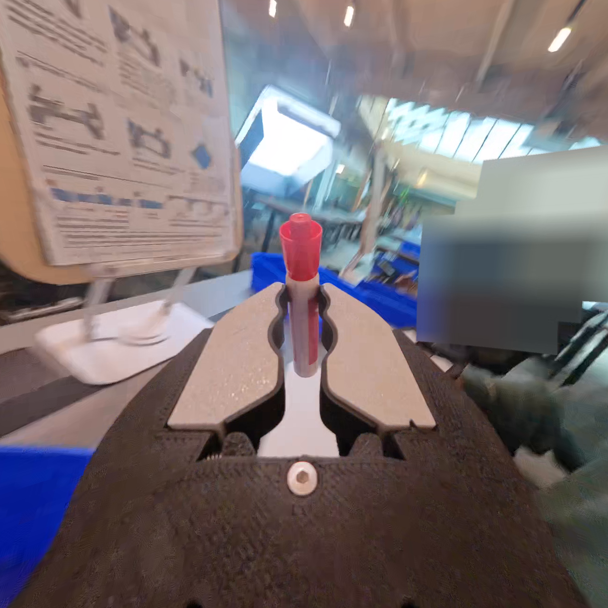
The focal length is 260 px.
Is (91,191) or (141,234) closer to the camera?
(91,191)

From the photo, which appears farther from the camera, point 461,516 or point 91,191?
point 91,191

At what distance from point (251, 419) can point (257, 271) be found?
2.251ft

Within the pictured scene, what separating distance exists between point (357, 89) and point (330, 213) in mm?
2081

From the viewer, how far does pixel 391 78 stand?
4.23m

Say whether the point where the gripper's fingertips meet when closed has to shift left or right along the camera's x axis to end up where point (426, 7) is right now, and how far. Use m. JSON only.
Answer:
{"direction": "right", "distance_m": 1.472}

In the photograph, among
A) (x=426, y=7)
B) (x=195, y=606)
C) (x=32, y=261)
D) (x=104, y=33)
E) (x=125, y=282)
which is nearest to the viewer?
(x=195, y=606)

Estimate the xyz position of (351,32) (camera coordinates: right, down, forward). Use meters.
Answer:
(0.706, -3.993, 3.756)

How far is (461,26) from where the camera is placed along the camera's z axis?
124.57 inches

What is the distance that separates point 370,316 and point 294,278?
1.59 inches

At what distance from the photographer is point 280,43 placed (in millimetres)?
3686

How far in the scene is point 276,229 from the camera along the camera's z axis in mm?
4260

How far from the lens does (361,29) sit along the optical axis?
365.0 centimetres

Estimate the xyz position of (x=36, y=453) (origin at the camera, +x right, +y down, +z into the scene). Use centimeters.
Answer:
(-17.6, 9.8, 16.7)

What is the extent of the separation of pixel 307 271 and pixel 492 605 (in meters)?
0.10

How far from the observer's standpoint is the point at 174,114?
0.35m

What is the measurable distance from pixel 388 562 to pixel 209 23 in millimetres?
595

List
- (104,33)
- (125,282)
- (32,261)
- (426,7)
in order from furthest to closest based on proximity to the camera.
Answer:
(426,7) → (125,282) → (104,33) → (32,261)

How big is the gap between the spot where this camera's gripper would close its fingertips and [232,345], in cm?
6.6

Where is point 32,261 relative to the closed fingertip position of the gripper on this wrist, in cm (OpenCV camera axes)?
(-25.9, -3.2, 10.0)

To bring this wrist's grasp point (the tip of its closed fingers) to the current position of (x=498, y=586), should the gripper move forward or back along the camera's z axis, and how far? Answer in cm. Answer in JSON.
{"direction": "back", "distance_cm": 10.6}

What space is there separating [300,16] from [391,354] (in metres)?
5.38

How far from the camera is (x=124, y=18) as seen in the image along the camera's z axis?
28.5cm

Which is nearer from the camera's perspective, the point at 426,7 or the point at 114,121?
the point at 114,121

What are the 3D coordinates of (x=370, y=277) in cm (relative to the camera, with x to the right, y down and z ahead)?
(35.1, -14.0, 134.8)

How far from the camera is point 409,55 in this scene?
3.92 meters

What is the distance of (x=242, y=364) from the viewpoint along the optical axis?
0.08 m
